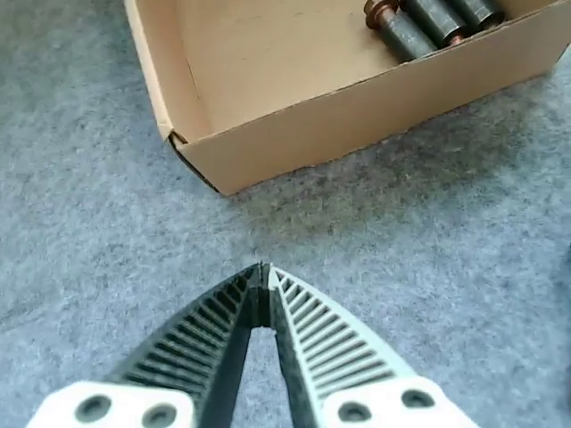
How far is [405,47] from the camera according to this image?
194 mm

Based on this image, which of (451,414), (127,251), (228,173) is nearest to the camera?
(451,414)

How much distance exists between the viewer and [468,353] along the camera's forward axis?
0.167 m

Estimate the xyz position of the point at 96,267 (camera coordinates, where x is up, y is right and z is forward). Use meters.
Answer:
(-0.030, -0.093, 0.208)

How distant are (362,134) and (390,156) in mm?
21

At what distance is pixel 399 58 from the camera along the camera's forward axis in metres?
0.201

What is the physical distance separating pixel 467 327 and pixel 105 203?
0.610 ft

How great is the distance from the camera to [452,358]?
0.551 feet

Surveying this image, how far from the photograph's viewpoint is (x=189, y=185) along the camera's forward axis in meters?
0.211

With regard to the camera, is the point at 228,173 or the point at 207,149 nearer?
the point at 207,149

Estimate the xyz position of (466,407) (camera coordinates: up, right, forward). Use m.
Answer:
(-0.079, 0.075, 0.162)

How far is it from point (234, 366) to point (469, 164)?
0.144 metres

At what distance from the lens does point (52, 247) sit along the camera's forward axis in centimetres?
21.6

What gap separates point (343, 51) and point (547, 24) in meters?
0.090

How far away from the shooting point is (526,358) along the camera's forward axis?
0.535 ft

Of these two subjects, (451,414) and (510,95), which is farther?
(510,95)

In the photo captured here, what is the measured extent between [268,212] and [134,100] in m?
0.107

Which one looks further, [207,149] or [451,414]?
[207,149]

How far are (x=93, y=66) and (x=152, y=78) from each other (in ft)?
0.377

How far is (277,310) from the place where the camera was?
0.113 metres

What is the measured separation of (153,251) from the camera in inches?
8.05

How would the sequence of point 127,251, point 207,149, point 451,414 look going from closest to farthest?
point 451,414 → point 207,149 → point 127,251

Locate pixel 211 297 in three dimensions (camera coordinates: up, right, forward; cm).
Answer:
(-2.4, -1.8, 10.9)
